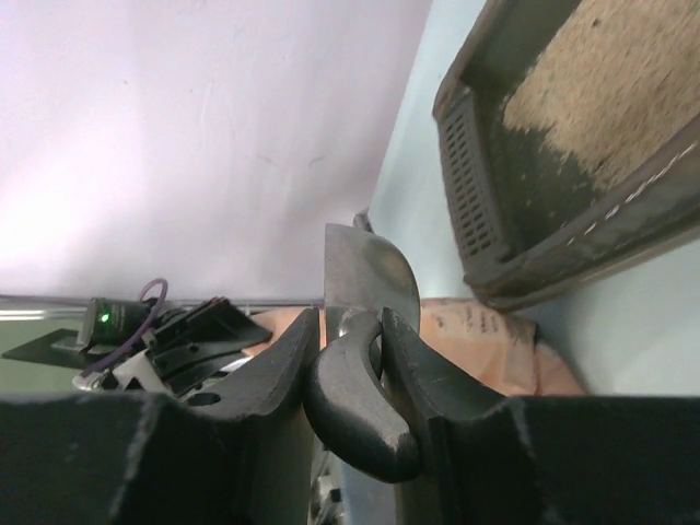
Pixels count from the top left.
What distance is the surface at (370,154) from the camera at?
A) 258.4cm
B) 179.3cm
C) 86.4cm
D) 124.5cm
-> C)
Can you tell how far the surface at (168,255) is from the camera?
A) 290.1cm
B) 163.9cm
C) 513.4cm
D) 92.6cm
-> D)
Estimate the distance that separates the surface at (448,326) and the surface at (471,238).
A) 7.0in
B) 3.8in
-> B)
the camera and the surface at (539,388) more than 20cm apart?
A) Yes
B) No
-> A)
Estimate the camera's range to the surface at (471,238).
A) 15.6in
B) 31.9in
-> A)
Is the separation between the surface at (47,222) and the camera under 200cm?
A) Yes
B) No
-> A)
